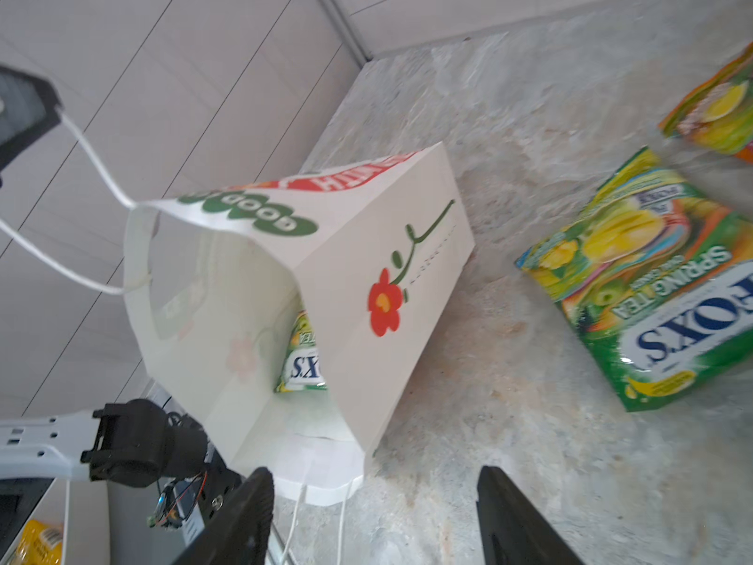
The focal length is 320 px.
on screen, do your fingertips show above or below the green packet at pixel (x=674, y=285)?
The fingertips appear below the green packet at pixel (x=674, y=285) in the shot.
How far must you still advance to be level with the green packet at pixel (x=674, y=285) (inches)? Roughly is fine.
Still 6 inches.
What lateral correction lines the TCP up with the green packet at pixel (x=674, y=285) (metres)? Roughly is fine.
I'd say 0.21 metres right.
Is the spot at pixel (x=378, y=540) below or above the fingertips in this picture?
In the picture, the spot at pixel (x=378, y=540) is below the fingertips.
